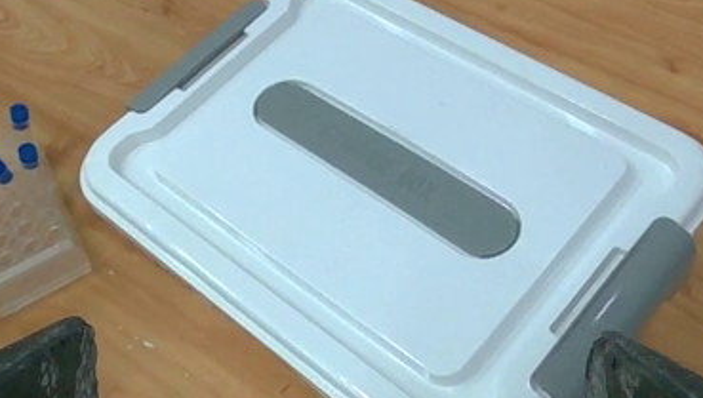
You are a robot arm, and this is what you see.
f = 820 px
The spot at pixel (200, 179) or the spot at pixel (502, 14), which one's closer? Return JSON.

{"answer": "spot at pixel (200, 179)"}

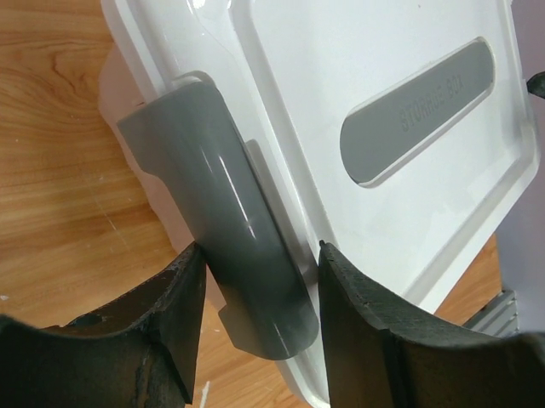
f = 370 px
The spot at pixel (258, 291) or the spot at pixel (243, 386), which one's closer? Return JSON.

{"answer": "spot at pixel (258, 291)"}

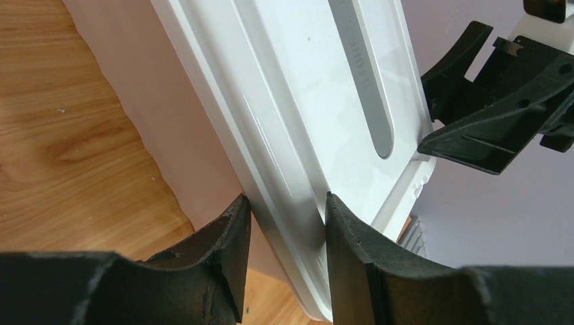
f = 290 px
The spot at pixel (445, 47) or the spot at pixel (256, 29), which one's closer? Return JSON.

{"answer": "spot at pixel (256, 29)"}

